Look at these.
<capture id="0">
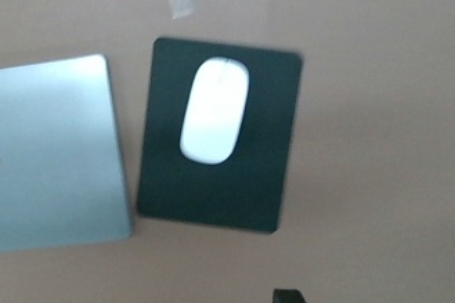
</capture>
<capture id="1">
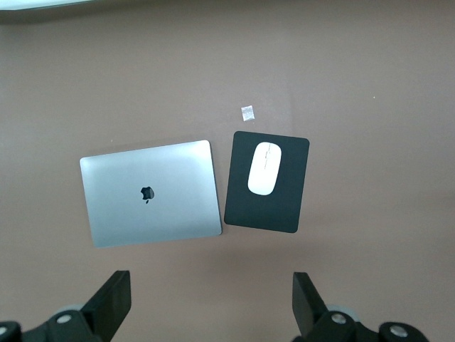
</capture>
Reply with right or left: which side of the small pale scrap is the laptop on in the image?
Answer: left
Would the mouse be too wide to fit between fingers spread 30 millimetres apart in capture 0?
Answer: yes
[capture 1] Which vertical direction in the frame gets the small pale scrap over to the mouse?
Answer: down
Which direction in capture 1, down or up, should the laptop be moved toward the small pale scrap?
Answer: up
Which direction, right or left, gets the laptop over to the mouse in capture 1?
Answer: right
